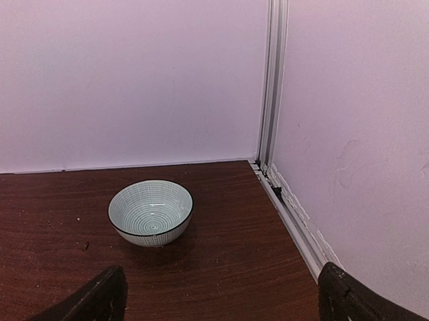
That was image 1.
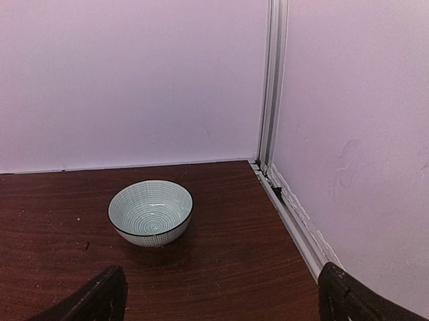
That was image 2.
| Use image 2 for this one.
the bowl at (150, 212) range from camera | 31.0 cm |
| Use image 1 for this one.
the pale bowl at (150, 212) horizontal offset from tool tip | 9.9 cm to the left |
